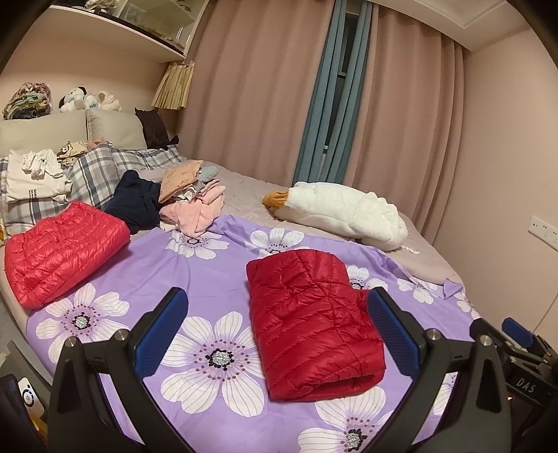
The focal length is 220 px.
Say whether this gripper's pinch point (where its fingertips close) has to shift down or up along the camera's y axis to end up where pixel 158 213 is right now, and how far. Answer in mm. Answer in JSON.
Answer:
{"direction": "up", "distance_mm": 93}

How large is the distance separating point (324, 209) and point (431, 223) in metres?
1.235

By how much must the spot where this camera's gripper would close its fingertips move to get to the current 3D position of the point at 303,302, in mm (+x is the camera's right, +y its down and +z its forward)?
(43, 95, 232)

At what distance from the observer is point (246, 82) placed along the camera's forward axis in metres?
1.309

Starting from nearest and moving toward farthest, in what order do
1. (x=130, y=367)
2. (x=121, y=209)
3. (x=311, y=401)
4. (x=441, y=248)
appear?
(x=130, y=367), (x=311, y=401), (x=121, y=209), (x=441, y=248)

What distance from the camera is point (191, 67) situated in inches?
45.38

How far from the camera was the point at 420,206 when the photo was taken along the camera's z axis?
4.757 ft

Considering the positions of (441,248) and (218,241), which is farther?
(441,248)

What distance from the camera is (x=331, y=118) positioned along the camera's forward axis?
4.394 feet

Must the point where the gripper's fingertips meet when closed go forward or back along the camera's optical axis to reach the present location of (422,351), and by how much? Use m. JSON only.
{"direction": "back", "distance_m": 0.073}

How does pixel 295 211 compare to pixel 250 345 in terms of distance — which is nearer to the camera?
pixel 250 345

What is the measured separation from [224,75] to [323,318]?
1.712m

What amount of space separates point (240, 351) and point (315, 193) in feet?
2.195

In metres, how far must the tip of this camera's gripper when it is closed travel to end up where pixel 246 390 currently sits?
0.279

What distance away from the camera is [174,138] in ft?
4.386

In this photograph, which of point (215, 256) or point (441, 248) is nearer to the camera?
point (215, 256)

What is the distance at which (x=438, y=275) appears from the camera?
2.321 ft

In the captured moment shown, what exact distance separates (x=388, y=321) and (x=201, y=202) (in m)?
0.792

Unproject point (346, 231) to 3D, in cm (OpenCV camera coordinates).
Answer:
(25.9, 1.2, 79.7)

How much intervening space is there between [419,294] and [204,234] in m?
0.832

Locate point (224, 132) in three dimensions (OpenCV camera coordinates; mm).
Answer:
(-411, -728, 1466)

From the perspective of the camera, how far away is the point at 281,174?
1529mm

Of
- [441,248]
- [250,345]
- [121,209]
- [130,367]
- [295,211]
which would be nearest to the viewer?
[130,367]

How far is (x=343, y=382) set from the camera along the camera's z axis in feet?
0.915

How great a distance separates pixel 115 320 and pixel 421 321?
796 millimetres

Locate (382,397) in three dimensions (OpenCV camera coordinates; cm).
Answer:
(19.5, 32.1, 27.7)

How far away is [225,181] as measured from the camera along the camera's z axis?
126.0 centimetres
